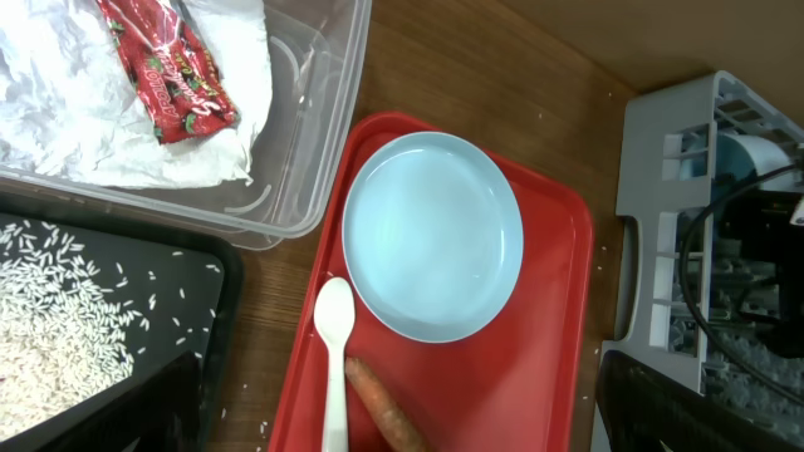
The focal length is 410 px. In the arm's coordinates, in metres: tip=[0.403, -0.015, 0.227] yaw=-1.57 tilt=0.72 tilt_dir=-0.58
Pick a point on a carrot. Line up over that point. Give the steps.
Carrot: at (390, 412)
Spot straight below the gripper: (263, 305)
Offset right in the image ~ 0.098 m
Offset up in the image ~ -0.083 m
Image right, in the arm's axes = (cos(yaw), sin(yaw)) = (cos(-1.57), sin(-1.57)) = (0.001, -1.000)
Image up, in the arm's axes = (-sin(yaw), cos(yaw)) = (1.000, 0.001)
Move = offset right * image right + offset up * image up = 0.098 * (0.001, -1.000) + (-0.083) * (1.000, 0.001) = (-0.083, -0.098) m
Goal = tip + move = (0.403, -0.015) + (-0.083, -0.098) = (0.320, -0.113) m
Length of the move = sqrt((-0.083)**2 + (-0.098)**2) = 0.128 m
Already lined up (within 0.02 m)? 0.128 >= 0.02, so no
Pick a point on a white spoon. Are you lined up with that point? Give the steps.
White spoon: at (333, 314)
Spot straight below the gripper: (263, 305)
Offset right in the image ~ 0.053 m
Offset up in the image ~ -0.007 m
Image right, in the arm's axes = (cos(yaw), sin(yaw)) = (cos(-1.57), sin(-1.57)) = (0.001, -1.000)
Image up, in the arm's axes = (-sin(yaw), cos(yaw)) = (1.000, 0.001)
Move = offset right * image right + offset up * image up = 0.053 * (0.001, -1.000) + (-0.007) * (1.000, 0.001) = (-0.007, -0.053) m
Goal = tip + move = (0.403, -0.015) + (-0.007, -0.053) = (0.396, -0.068) m
Length of the move = sqrt((-0.007)**2 + (-0.053)**2) = 0.053 m
Lined up (within 0.02 m)? 0.053 >= 0.02, so no
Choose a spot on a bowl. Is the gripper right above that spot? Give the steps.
Bowl: at (434, 239)
Spot straight below the gripper: (263, 305)
Offset right in the image ~ 0.147 m
Offset up in the image ~ 0.059 m
Image right, in the arm's axes = (cos(yaw), sin(yaw)) = (cos(-1.57), sin(-1.57)) = (0.001, -1.000)
Image up, in the arm's axes = (-sin(yaw), cos(yaw)) = (1.000, 0.001)
Move = offset right * image right + offset up * image up = 0.147 * (0.001, -1.000) + 0.059 * (1.000, 0.001) = (0.059, -0.147) m
Goal = tip + move = (0.403, -0.015) + (0.059, -0.147) = (0.462, -0.162) m
Length of the move = sqrt(0.059**2 + (-0.147)**2) = 0.158 m
Lined up (within 0.02 m)? 0.158 >= 0.02, so no
